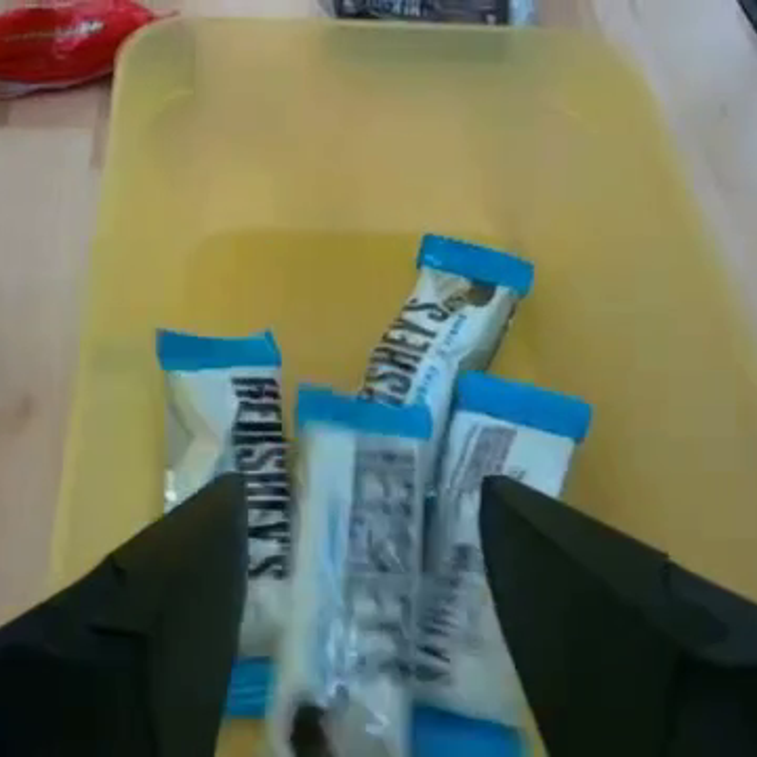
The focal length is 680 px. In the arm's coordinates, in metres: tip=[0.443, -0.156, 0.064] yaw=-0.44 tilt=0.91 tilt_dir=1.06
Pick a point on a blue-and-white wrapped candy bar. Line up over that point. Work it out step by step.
Blue-and-white wrapped candy bar: pixel (350, 558)
Where the gripper would land: (330, 589)
Gap right in the picture: about 0.005 m
Gap up in the picture: about 0.007 m
Picture right, in the arm's axes = (cos(yaw), sin(yaw)) = (cos(-0.44), sin(-0.44)) = (0.905, -0.426)
Picture up, in the arm's axes = (-sin(yaw), cos(yaw)) = (0.426, 0.905)
Move = gap right * picture right + gap up * picture up = 0.005 * (0.905, -0.426) + 0.007 * (0.426, 0.905) = (0.008, 0.004) m
Target = tip + move = (0.443, -0.156) + (0.008, 0.004) = (0.451, -0.152) m
Length of the move = sqrt(0.008^2 + 0.004^2) = 0.009 m
Lined up to begin with (within 0.02 m)? 0.009 < 0.02, so yes
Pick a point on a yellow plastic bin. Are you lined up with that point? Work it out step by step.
Yellow plastic bin: pixel (699, 335)
Where the gripper would land: (330, 589)
Gap right in the picture: about 0.074 m
Gap up in the picture: about 0.043 m
Picture right, in the arm's axes = (cos(yaw), sin(yaw)) = (cos(-0.44), sin(-0.44)) = (0.905, -0.426)
Picture up, in the arm's axes = (-sin(yaw), cos(yaw)) = (0.426, 0.905)
Move = gap right * picture right + gap up * picture up = 0.074 * (0.905, -0.426) + 0.043 * (0.426, 0.905) = (0.085, 0.007) m
Target = tip + move = (0.443, -0.156) + (0.085, 0.007) = (0.528, -0.149) m
Length of the move = sqrt(0.085^2 + 0.007^2) = 0.085 m
Lined up (within 0.02 m)? 0.085 >= 0.02, so no
